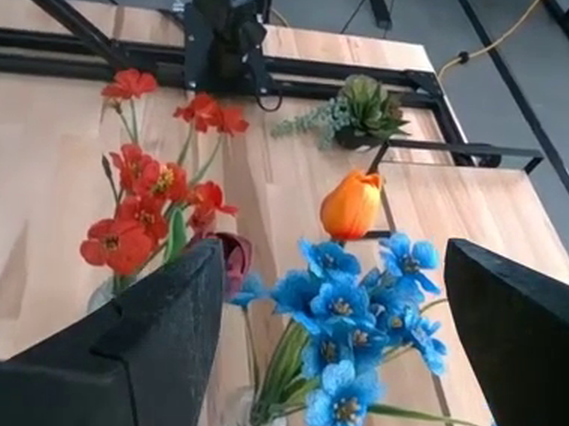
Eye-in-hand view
- Which one is less deep in the scene, the orange tulip at column 352, row 203 or the vase at column 242, row 399?
- The orange tulip
- Before I go further, how long is the orange tulip at column 352, row 203? Roughly is fine.
- 46 mm
- In this image, is the orange tulip at column 352, row 203 narrower than 10 mm?
- No
